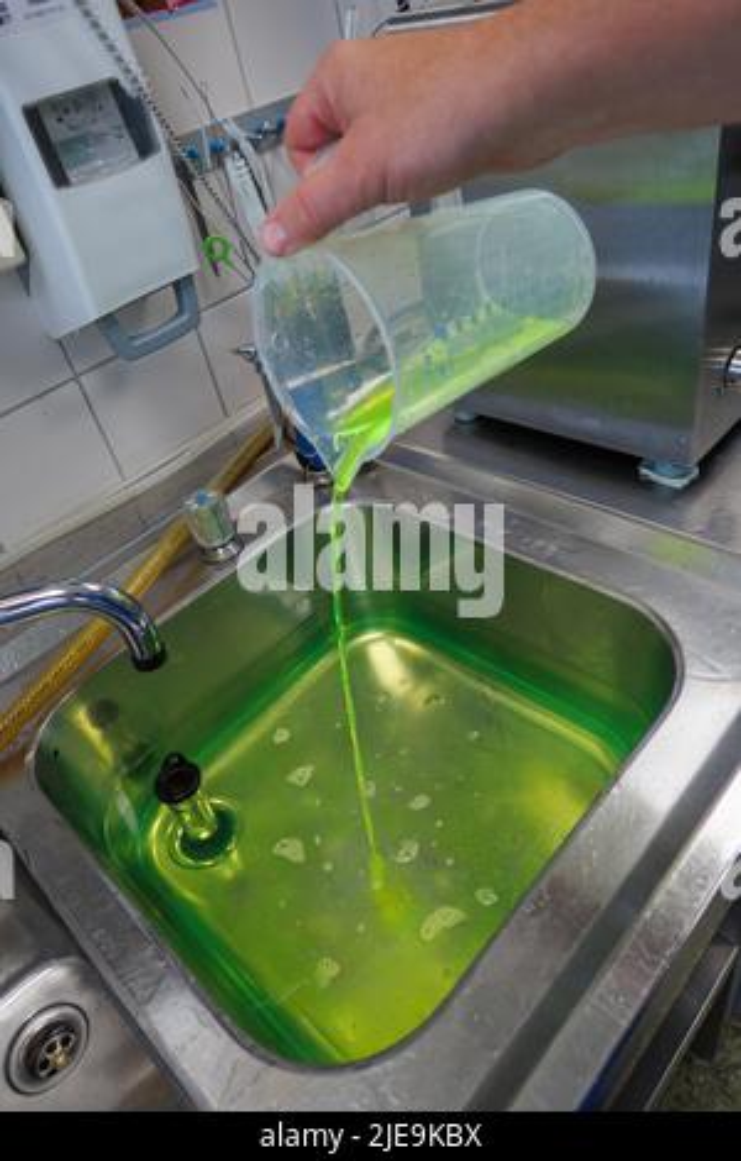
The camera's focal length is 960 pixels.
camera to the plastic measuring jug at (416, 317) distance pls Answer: Approximately 46.4cm
